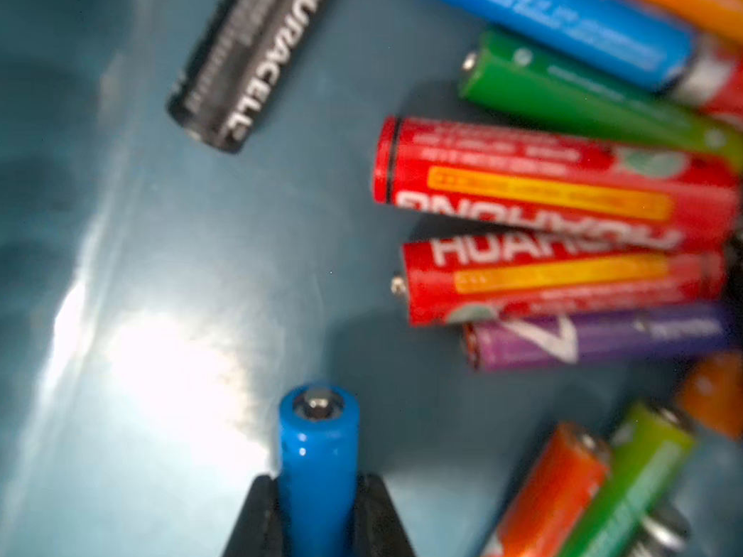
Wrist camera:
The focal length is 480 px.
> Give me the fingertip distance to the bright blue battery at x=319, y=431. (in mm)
It's 26mm.
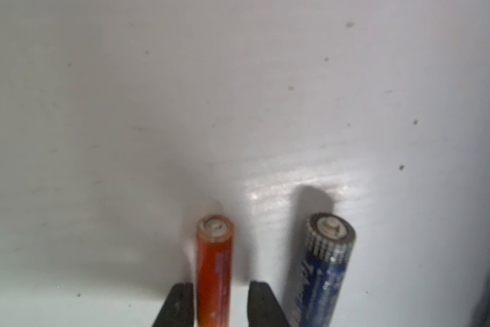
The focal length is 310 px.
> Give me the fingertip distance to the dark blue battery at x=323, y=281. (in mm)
It's 30mm.
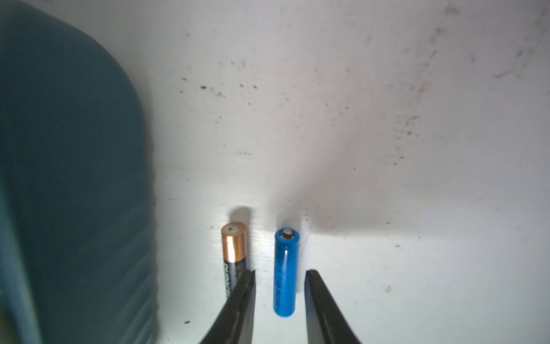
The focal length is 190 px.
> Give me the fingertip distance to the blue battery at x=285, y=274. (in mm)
It's 12mm.
